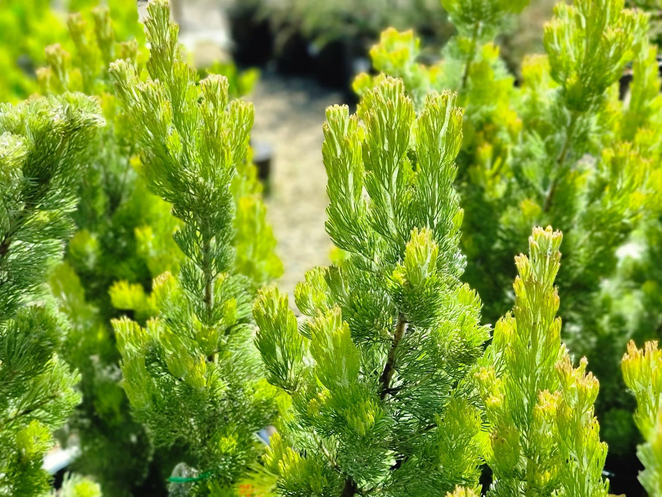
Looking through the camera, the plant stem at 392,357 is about 0.900 metres away.
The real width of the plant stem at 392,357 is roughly 0.007 metres.
